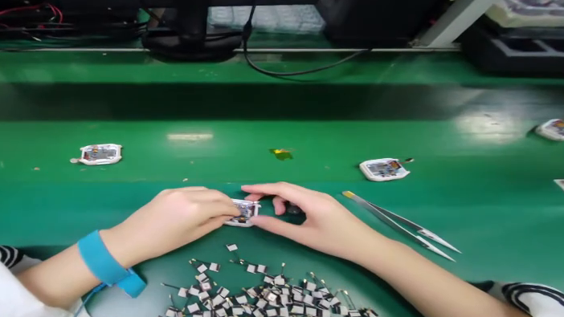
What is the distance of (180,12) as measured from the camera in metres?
0.457

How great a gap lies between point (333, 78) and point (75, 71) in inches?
21.42

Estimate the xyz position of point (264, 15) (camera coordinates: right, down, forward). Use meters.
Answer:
(-0.047, -0.387, 0.587)

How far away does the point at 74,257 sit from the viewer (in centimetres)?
13.8

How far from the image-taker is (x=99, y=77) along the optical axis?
50.3 centimetres

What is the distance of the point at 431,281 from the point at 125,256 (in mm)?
233

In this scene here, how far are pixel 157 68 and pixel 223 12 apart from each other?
0.645 feet

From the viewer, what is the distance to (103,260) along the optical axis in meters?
0.146

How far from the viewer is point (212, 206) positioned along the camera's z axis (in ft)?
0.652

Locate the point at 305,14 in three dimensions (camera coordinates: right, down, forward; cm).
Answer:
(3.3, -38.9, 61.9)

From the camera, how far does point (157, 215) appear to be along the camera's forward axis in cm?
17.4

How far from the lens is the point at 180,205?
17.8 centimetres

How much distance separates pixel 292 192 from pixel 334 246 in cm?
7.0

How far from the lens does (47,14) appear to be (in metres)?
0.382

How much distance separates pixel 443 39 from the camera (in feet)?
2.092

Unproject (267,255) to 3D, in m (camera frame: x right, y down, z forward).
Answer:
(-0.013, 0.125, 0.240)
